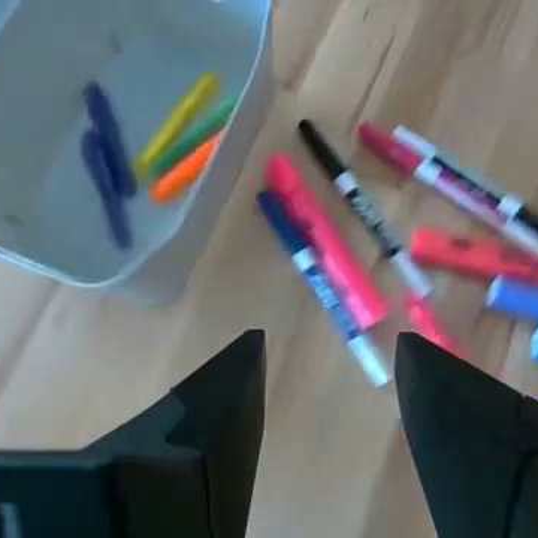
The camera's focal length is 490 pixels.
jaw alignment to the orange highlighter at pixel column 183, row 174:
left 8.2 centimeters, up 1.0 centimeters
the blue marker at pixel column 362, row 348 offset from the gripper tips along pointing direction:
14.4 centimeters
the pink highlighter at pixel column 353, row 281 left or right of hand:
right
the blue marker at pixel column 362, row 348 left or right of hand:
right
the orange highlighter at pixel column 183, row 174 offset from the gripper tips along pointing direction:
21.3 centimeters
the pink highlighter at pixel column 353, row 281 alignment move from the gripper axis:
right 2.2 centimeters, down 4.3 centimeters
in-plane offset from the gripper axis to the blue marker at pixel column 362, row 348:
right 2.7 centimeters, down 7.7 centimeters
